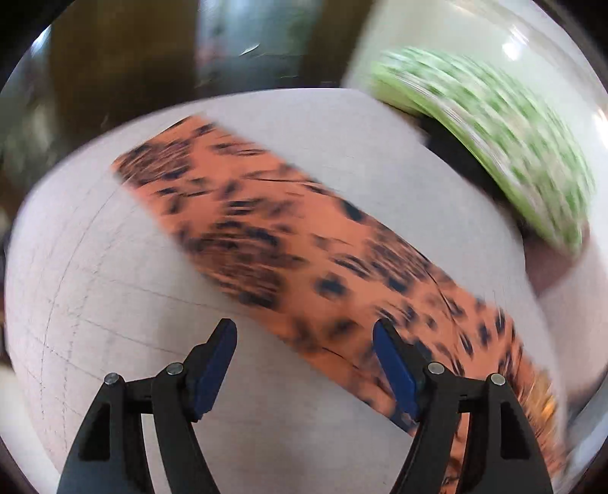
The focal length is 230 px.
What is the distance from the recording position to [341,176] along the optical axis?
0.223 m

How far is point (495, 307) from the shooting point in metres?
0.206

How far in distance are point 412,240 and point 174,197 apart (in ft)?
0.705

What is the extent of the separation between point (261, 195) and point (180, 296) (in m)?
0.101

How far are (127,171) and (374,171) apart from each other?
26.0cm

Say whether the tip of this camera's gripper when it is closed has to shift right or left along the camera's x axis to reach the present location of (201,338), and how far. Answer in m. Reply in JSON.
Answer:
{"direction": "left", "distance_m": 0.059}

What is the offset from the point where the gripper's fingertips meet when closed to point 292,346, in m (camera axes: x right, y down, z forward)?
(-0.006, 0.016, 0.004)

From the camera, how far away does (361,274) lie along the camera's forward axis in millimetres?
172

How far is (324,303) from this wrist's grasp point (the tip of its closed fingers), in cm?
2.7

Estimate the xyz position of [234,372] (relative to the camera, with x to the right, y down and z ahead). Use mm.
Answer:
(-39, 63, 118)

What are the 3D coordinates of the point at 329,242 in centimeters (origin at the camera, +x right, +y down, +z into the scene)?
(2.0, -1.4, 17.8)

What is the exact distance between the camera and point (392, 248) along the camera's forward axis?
7.65 inches

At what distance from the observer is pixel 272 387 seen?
0.392ft

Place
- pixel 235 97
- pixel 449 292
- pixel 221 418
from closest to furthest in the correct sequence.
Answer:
pixel 221 418 → pixel 449 292 → pixel 235 97

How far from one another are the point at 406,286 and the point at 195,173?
0.663 ft

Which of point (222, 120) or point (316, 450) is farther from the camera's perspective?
point (222, 120)

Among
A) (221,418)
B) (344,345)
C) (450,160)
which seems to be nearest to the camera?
(221,418)

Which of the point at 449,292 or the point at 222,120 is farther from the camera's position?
the point at 222,120

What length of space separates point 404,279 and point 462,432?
151 millimetres

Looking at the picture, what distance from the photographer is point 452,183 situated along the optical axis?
0.970 feet

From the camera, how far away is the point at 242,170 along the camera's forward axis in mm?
192

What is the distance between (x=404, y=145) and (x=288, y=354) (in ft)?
1.098

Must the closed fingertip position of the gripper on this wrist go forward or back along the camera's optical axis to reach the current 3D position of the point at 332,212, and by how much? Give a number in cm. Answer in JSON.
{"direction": "forward", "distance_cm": 6.4}

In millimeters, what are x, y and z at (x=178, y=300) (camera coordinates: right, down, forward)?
(-77, 24, 129)

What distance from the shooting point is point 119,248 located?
13.0cm

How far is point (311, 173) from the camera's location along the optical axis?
0.701 ft
